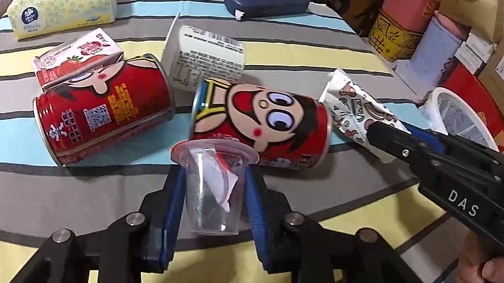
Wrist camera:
the white paper cup how wide
(in inches) Format: JSON
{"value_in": 2.2}

Which lies at the greater depth: the striped tablecloth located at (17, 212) or the strawberry milk carton? Format: JSON
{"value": "strawberry milk carton"}

Work out which of the tissue pack and the dark blue case is closer to the camera. Format: JSON
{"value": "tissue pack"}

